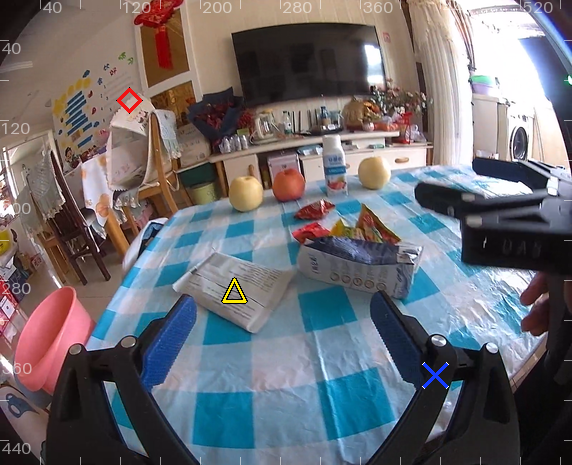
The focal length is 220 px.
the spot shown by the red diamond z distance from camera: 984 millimetres
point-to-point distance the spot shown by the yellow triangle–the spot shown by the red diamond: 1532 millimetres
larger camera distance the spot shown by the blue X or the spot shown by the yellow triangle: the spot shown by the yellow triangle
